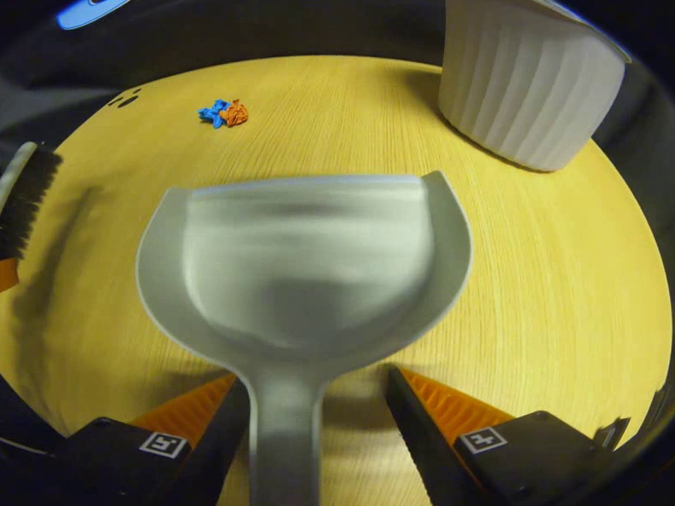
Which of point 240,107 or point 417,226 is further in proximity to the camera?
point 240,107

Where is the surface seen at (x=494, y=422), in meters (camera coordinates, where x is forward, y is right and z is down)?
(0.074, 0.065, 0.075)

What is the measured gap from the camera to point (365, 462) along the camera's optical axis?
10.4 centimetres

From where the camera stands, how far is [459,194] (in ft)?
0.65

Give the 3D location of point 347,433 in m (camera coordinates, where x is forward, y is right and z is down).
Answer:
(0.114, 0.007, 0.107)

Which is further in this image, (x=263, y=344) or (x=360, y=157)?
(x=360, y=157)

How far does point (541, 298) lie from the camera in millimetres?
152

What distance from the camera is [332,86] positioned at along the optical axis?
0.971 feet

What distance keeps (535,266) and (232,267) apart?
21.6 cm

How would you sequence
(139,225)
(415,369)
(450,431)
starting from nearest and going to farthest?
(450,431)
(415,369)
(139,225)

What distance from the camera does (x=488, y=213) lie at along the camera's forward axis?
188 millimetres

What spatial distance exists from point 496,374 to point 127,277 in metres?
0.26

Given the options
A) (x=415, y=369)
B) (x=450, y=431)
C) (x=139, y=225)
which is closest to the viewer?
(x=450, y=431)

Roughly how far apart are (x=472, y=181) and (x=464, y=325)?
13.9 centimetres

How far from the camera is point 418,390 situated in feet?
0.36

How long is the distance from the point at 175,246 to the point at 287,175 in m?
0.10

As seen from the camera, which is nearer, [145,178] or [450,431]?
[450,431]

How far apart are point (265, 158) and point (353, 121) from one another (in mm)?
103

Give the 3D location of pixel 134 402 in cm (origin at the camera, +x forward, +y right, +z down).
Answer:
(11.3, -13.0, 11.0)

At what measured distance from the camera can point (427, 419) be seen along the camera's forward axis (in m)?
0.09

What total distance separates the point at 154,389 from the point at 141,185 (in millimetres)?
210

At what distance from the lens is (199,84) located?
13.16 inches

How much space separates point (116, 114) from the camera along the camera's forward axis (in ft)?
1.05
